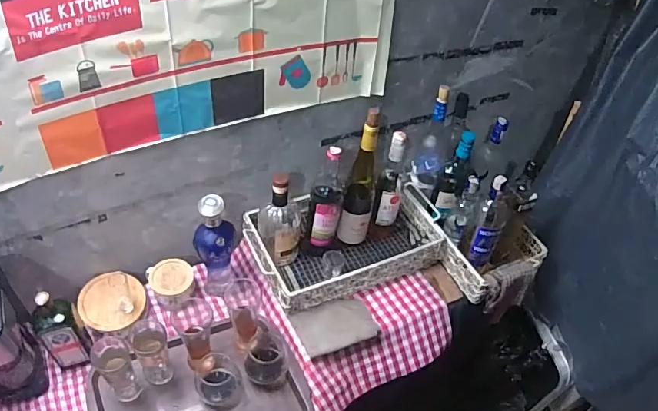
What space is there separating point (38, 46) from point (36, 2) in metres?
0.074

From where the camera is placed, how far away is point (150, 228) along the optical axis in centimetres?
97.6

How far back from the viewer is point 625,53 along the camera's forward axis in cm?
94.4

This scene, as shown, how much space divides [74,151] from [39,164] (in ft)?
0.234

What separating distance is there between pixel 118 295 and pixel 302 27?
662 mm

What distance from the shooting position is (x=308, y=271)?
1.062 metres

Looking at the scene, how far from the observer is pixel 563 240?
114.1 centimetres

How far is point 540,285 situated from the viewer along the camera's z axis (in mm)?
1248

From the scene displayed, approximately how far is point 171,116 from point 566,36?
3.773 feet

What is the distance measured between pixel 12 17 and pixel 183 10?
0.917ft

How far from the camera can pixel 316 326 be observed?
96.1 cm

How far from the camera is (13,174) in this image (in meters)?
0.727

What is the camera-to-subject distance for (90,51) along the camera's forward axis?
67.0 centimetres

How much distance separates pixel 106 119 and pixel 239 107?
10.05 inches

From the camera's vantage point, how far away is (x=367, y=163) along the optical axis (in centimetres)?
102.0

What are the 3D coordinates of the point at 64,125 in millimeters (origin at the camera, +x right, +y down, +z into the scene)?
(-455, -150, 730)

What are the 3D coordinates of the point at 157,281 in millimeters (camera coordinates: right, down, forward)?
(-367, 163, 962)

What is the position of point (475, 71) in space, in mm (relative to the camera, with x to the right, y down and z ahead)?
(389, -349, 1164)
